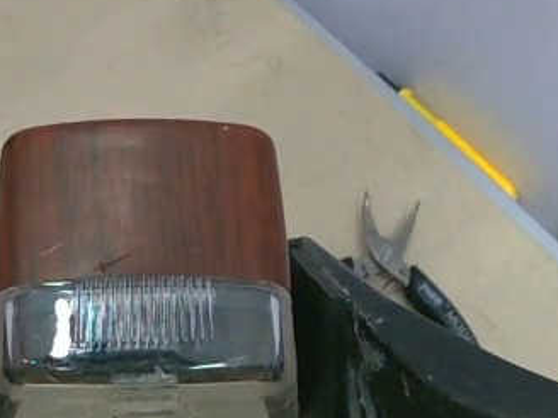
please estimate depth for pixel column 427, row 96 Approx. 0.402 m.
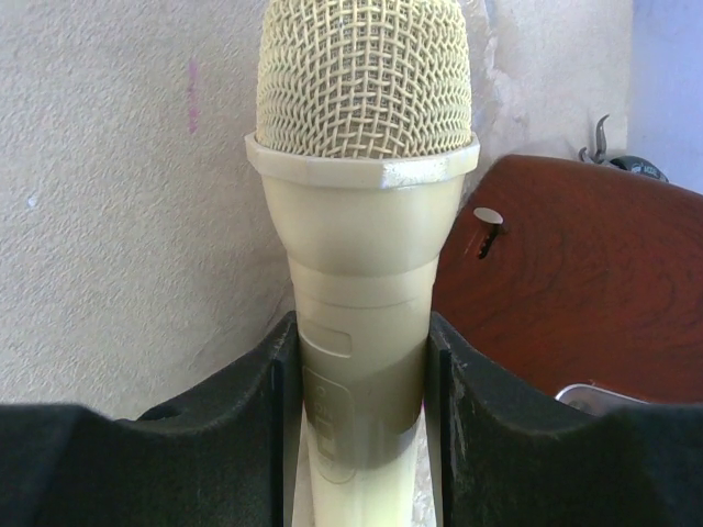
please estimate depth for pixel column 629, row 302 Approx. 0.137 m.
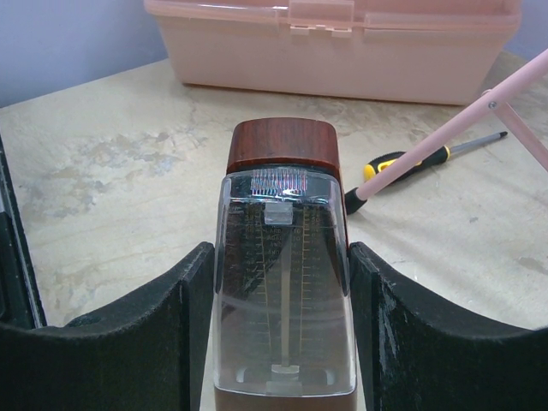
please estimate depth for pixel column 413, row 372 Approx. 0.070 m.
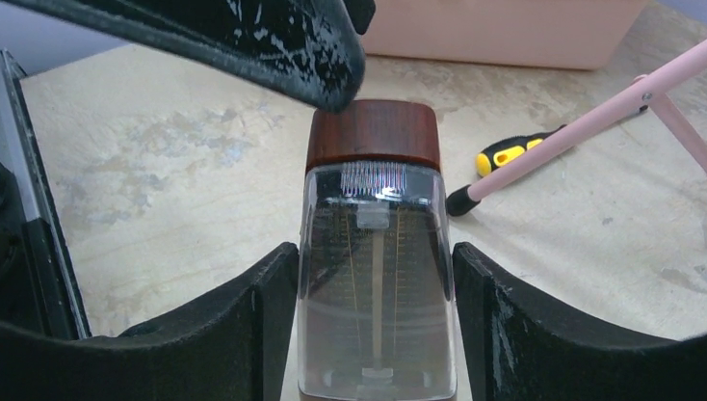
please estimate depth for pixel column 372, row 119 Approx. 0.126 m.
